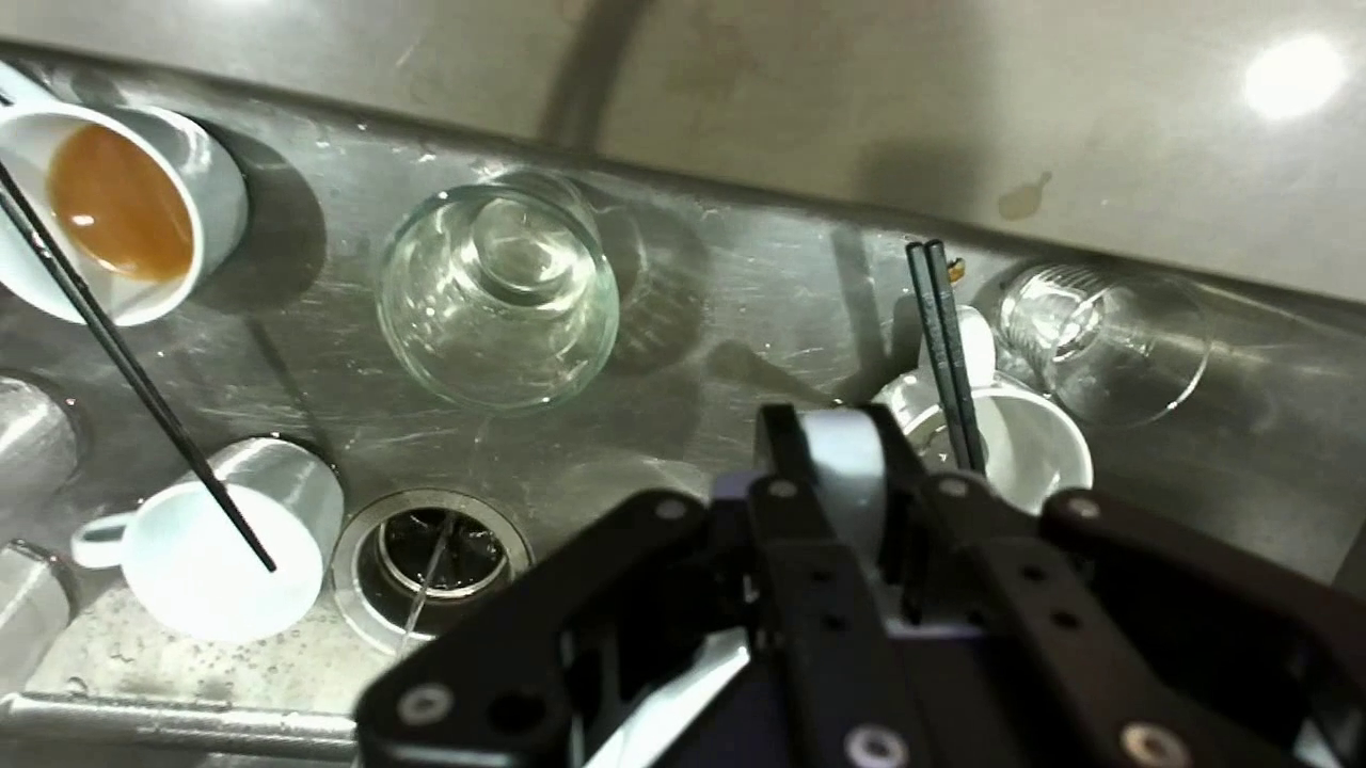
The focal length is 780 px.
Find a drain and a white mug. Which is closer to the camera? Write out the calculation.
Drain: at (381, 558), depth ≈ 46.7 cm
White mug: at (201, 582), depth ≈ 37.9 cm
Compare the depths: 37.9 < 46.7
Answer: white mug
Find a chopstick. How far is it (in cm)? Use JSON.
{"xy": [26, 220], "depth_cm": 30.3}
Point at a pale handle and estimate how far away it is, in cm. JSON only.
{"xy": [97, 542], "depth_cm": 38.2}
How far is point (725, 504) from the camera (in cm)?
13.2
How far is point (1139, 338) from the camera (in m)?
0.434
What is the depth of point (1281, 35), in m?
0.207
